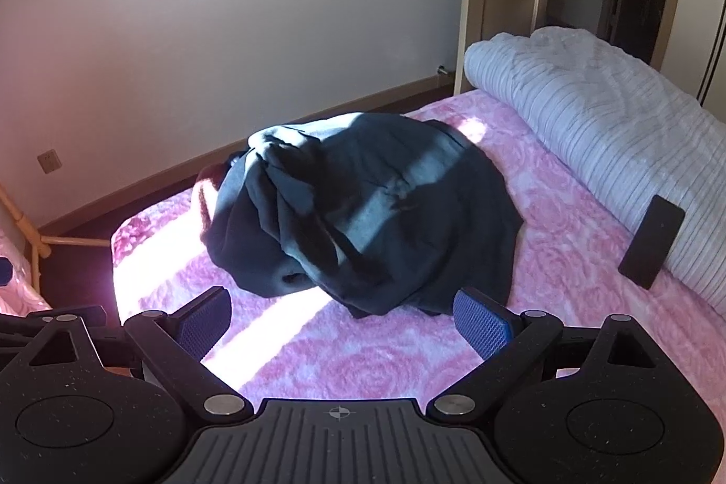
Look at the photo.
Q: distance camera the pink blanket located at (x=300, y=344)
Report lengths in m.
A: 0.500 m
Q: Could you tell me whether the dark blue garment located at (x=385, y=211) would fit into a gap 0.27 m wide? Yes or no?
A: no
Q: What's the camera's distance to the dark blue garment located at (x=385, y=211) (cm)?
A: 61.4 cm
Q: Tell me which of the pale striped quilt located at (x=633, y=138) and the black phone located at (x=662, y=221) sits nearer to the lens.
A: the black phone
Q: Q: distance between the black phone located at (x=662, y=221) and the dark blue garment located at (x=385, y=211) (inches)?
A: 20.3 in
